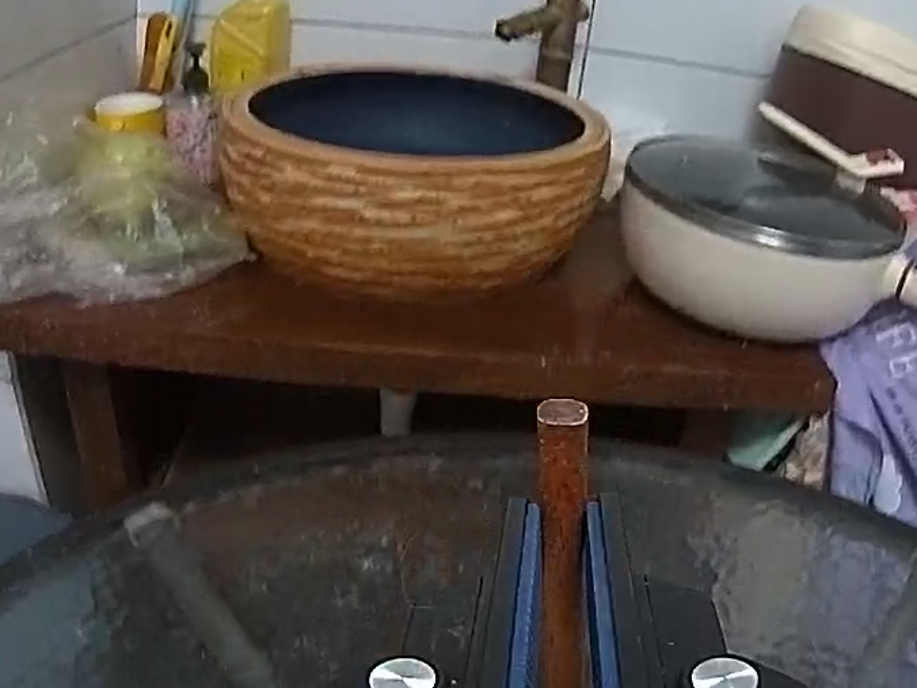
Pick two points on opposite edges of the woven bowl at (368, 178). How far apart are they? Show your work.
Physical size ≈ 33.7 cm
Edges: (222, 166), (595, 201)
Apparent size = √((595 - 222)² + (201 - 166)²) = 375 px
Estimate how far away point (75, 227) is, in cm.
66.1
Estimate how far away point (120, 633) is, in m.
0.372
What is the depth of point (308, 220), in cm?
66.3
